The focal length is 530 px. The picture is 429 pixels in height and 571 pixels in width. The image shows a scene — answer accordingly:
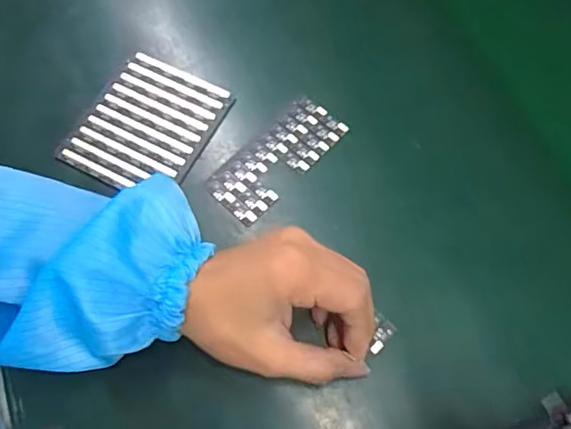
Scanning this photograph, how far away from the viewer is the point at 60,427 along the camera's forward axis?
30.9 cm

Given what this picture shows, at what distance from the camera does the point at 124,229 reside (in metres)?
0.277

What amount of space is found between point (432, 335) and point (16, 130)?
0.320 m

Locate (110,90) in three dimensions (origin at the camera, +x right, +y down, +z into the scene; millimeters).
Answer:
(-127, -90, 385)

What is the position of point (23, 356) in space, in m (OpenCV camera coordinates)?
(-0.143, 0.077, 0.289)

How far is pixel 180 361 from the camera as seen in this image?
1.055 ft

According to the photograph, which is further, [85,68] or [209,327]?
[85,68]

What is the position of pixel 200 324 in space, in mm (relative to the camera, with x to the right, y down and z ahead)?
(-45, 58, 279)

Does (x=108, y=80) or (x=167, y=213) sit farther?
(x=108, y=80)

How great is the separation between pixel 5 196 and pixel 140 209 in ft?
0.272

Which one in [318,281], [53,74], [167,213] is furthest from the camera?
[53,74]

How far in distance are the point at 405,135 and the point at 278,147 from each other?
8.8 cm

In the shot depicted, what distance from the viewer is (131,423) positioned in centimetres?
31.3

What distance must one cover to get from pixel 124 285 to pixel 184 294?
31 mm

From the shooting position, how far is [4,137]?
1.245 ft

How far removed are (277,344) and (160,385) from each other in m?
0.089

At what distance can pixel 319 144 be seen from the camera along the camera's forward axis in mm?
365

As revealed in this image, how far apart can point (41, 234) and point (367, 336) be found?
0.184m

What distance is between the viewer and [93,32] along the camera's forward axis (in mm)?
423

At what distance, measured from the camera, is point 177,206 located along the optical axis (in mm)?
304

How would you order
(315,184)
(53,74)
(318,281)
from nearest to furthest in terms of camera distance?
(318,281), (315,184), (53,74)

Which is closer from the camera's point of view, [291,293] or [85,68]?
[291,293]

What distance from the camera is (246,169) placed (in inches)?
14.21
